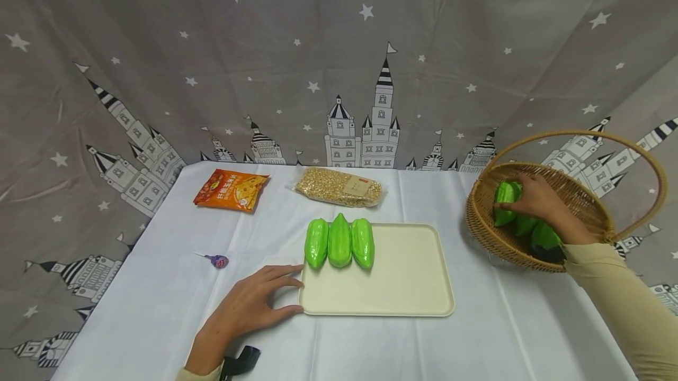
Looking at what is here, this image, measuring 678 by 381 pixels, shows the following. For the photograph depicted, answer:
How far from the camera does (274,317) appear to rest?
0.442 m

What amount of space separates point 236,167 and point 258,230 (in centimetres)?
24.2

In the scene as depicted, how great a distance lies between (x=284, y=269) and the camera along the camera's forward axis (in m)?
0.491

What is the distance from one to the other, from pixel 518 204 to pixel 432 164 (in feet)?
0.826

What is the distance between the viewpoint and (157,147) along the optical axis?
0.603 metres

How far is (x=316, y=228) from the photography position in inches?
21.28

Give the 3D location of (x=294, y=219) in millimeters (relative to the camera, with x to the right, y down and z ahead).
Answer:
(-132, 77, 605)

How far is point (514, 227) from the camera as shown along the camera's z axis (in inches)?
23.63

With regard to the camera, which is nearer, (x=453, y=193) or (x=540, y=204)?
(x=540, y=204)

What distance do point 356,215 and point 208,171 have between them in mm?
430

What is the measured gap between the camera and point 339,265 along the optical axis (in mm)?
511

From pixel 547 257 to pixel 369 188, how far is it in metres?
0.383

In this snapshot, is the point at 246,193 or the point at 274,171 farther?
the point at 274,171

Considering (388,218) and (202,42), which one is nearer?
(202,42)

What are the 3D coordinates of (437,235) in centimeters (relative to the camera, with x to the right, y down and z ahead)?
(20.1, 11.6, 58.6)

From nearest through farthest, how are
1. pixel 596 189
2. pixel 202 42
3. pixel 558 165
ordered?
1. pixel 202 42
2. pixel 596 189
3. pixel 558 165

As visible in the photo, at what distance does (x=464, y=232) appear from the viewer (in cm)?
60.5

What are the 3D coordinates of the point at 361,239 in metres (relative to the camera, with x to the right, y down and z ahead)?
(0.023, 0.112, 0.531)

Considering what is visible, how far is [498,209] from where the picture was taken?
591 mm

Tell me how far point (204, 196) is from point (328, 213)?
0.302m

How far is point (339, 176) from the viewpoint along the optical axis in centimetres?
65.9

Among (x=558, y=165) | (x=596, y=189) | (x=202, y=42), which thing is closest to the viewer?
(x=202, y=42)

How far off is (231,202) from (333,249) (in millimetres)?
282
